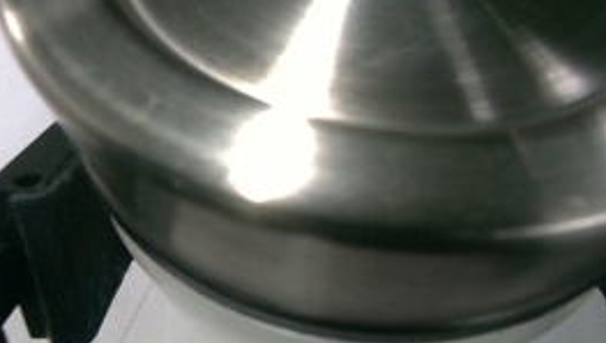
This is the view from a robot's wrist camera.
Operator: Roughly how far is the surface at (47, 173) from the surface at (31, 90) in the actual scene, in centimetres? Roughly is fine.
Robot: About 23 cm.
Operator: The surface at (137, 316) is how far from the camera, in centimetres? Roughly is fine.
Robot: Roughly 21 cm from the viewpoint.
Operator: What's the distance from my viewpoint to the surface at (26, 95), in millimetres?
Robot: That's 274 mm.
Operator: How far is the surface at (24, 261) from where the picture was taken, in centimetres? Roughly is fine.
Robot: Its depth is about 8 cm.
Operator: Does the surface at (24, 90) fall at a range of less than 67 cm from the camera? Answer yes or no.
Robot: Yes.
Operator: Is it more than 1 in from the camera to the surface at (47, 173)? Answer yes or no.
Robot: Yes.
